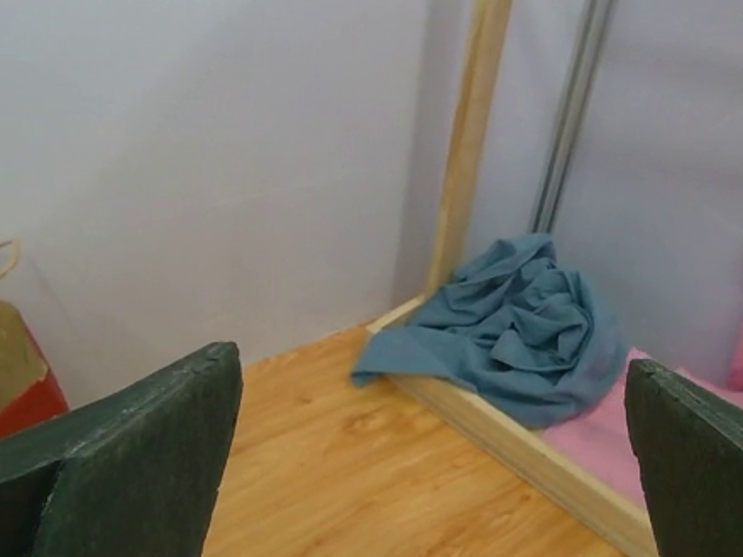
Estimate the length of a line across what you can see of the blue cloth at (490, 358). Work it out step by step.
True size: about 21.7 cm
Opposite edges: (439, 291), (544, 428)
Size in pixels = sqrt((544 - 439)^2 + (428 - 291)^2) = 173 px
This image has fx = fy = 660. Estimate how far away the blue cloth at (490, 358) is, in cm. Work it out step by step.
Distance from the camera = focal length * true size / size in pixels = 660 * 21.7 / 173 = 82.8 cm
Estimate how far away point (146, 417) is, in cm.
10.2
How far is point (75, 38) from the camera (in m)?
0.515
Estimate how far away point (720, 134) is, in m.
0.775
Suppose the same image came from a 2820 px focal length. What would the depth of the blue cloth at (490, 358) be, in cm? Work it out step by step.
Distance from the camera = focal length * true size / size in pixels = 2820 * 21.7 / 173 = 353.7 cm
